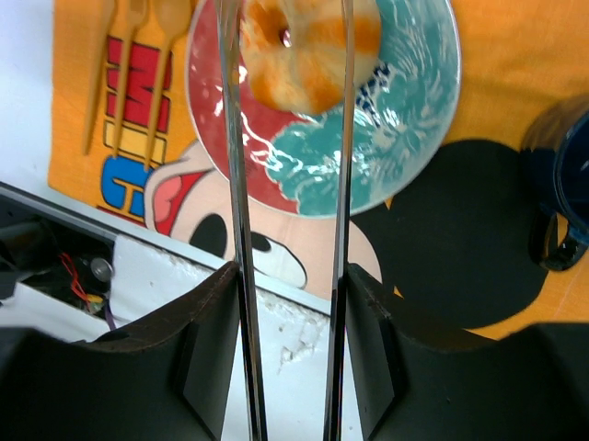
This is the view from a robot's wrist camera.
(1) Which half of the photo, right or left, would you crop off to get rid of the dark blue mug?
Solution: right
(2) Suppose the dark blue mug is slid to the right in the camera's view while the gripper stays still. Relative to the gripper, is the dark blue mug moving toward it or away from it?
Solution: away from it
